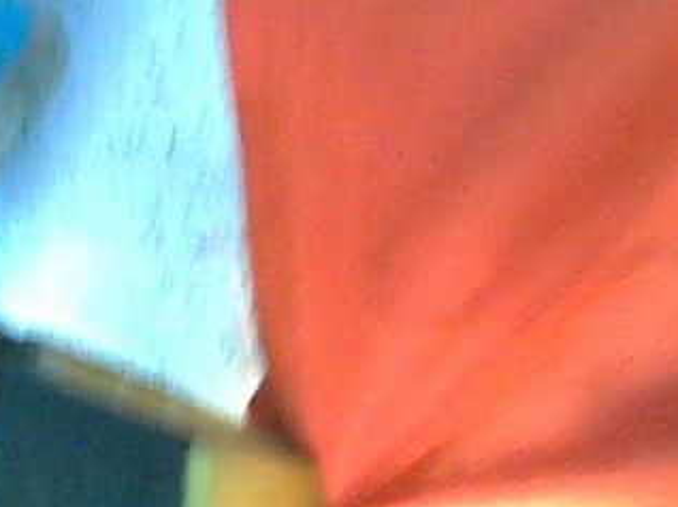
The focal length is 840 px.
In camera coordinates, the point at (171, 284) has a depth of 21.5 cm.
The distance from the camera to the point at (340, 64) is 17.3 cm.
The distance between the lens and the point at (210, 495) is 14.9 cm.
Depth comparison of the point at (1, 505) and the point at (203, 414): the farther is the point at (203, 414).
Measured from the camera, the point at (429, 277) is 15.9 cm away.
Measured in 3D, the distance from the point at (171, 284) to the point at (1, 505) is 8.0 cm.
